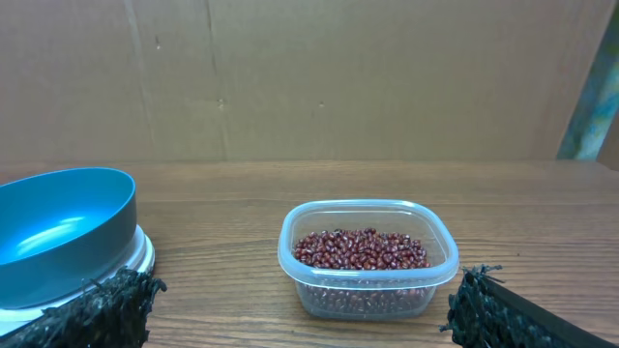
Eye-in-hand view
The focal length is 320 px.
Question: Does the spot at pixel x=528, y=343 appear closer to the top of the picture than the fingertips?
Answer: No

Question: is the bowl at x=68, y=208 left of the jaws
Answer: Yes

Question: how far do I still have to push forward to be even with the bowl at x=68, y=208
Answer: 9.5 in

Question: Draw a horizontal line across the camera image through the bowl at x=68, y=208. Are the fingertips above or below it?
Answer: Below

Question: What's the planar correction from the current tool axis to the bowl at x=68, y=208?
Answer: 11.1 in to the left, 4.7 in down

